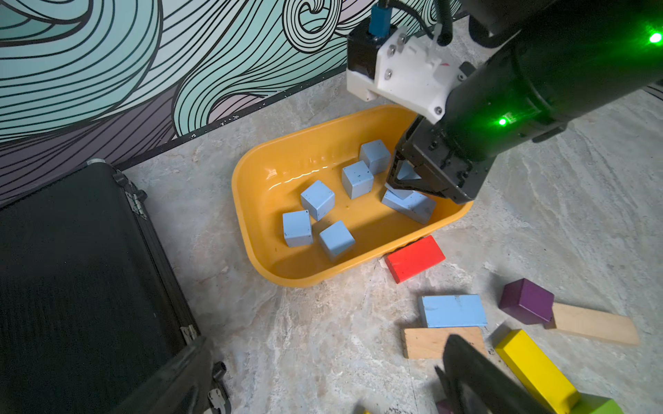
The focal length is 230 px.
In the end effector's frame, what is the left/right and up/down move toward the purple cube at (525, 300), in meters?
Move 0.194 m to the right and 0.087 m down.
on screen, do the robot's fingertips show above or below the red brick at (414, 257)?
The robot's fingertips appear below the red brick at (414, 257) in the image.
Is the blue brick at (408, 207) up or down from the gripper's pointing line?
In gripper coordinates, pointing straight at the blue brick at (408, 207) requires the gripper to move down.
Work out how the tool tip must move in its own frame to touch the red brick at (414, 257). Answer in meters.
The hand-frame displacement from the fingertips to the red brick at (414, 257) is 0.099 m to the right, 0.076 m down and 0.150 m forward.
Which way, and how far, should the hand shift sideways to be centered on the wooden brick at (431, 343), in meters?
Looks like 0.101 m to the right.
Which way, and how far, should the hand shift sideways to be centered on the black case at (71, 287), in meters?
Looks like 0.226 m to the left.
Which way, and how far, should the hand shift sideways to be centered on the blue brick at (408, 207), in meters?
Looks like 0.101 m to the right.
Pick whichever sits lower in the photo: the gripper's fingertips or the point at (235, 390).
In the photo, the point at (235, 390) appears lower than the gripper's fingertips.
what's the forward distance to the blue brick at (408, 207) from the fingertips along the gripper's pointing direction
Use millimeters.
Something like 197 mm.
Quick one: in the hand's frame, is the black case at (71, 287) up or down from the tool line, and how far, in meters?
In the tool frame, the vertical correction needed to align with the black case at (71, 287) is 0.061 m down.
